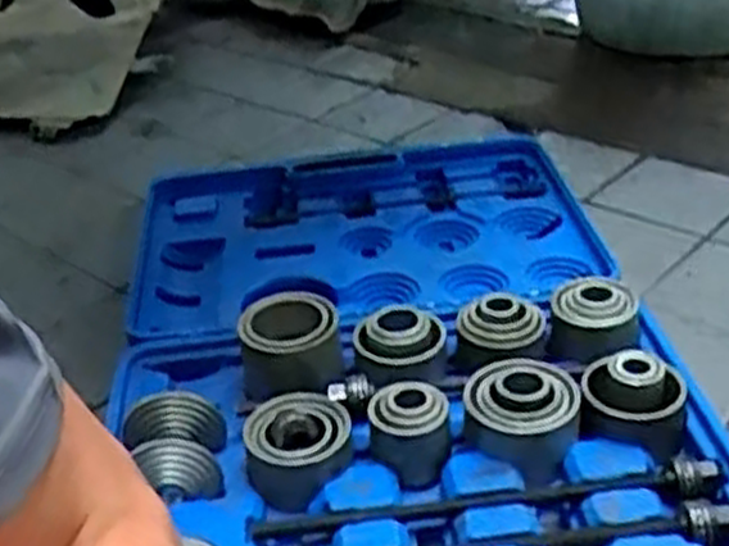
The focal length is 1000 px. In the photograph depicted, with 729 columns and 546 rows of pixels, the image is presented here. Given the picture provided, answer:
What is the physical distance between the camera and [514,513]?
2.367 feet

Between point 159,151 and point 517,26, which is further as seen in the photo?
point 517,26

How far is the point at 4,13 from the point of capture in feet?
5.903

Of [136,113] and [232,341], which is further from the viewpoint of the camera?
[136,113]

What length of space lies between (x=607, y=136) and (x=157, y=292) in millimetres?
639

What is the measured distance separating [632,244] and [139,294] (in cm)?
54.1

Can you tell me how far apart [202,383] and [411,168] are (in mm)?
440

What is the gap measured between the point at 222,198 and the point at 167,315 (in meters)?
0.232

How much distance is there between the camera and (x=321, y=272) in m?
1.035

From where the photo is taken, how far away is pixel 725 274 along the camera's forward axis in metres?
1.040

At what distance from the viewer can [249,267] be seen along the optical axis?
1.083 m

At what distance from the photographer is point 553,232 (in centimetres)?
105.0

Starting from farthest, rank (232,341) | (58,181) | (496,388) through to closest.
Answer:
(58,181) → (232,341) → (496,388)

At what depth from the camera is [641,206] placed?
1.179 m

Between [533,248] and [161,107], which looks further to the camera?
[161,107]

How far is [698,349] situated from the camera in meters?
0.939

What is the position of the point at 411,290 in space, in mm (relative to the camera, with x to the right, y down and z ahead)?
(46, 17, 991)

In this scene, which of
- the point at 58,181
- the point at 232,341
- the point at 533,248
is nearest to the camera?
the point at 232,341

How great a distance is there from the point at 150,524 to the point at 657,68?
1201 mm

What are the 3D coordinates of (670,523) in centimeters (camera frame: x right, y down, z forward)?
(21.3, 17.5, 70.5)

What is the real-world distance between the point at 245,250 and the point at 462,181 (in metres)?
0.261

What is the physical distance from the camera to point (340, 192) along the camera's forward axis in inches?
45.29

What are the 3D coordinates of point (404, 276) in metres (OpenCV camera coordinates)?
(0.040, 0.003, 0.997)
